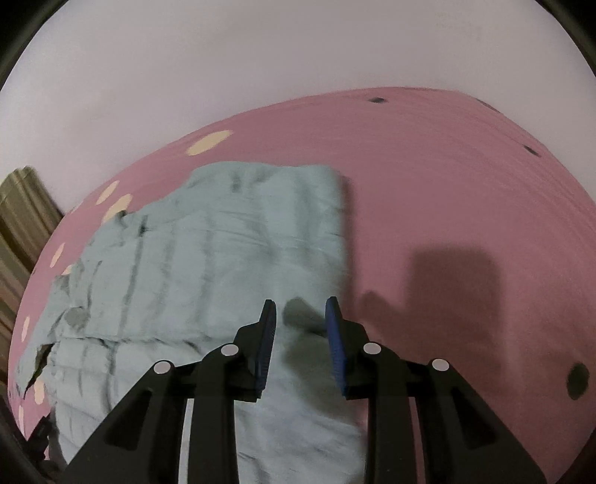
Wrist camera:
distance from the point at [379, 360] to the pale wall at [298, 56]? No need to be exact. ~630 mm
Is the pale wall at [298, 56] nearer to the camera than the point at [342, 158], or the other way round? the point at [342, 158]
I need to know which is nearer the camera, the point at [234, 384] or the point at [395, 130]. the point at [234, 384]
